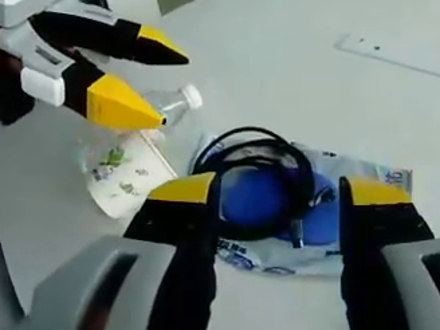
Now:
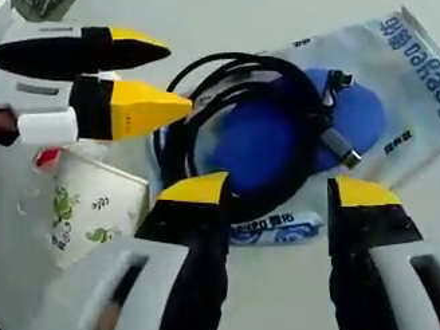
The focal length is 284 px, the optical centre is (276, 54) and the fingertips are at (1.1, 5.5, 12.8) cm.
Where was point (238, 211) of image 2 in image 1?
[226, 229]
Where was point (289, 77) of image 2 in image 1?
[301, 171]
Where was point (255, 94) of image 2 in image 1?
[273, 169]
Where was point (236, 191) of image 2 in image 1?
[227, 216]
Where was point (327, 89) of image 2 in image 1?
[320, 195]
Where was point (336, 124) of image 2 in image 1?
[309, 218]
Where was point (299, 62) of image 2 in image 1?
[317, 166]
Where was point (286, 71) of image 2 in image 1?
[302, 166]
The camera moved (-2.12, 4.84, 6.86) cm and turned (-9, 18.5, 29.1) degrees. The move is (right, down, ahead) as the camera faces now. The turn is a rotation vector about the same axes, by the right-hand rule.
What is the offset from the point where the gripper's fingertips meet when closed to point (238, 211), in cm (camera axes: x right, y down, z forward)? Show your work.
Match in image 1: (226, 229)
Lens distortion: too large to triangulate
Depth ≈ 13.8 cm
Right of the camera ≈ -2.1 cm
Down from the camera ≈ 8.7 cm
Offset = (right, down, depth) − fingertips = (-2.1, 8.7, 13.8) − (1.1, 5.5, 12.8) = (-3.2, 3.2, 1.0) cm
Would the fingertips close on that exact spot? no
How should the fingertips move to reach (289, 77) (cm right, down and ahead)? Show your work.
Match in image 1: (301, 171)
Lens distortion: too large to triangulate
Depth ≈ 18.2 cm
Right of the camera = (x − centre x) × depth ÷ focal length = (289 − 276) × 18.2 ÷ 284 = 0.8 cm
Down from the camera = (y − centre y) × depth ÷ focal length = (77 − 54) × 18.2 ÷ 284 = 1.5 cm
Offset = (right, down, depth) − fingertips = (0.8, 1.5, 18.2) − (1.1, 5.5, 12.8) = (-0.3, -4.0, 5.4) cm
Would the fingertips close on that exact spot? no
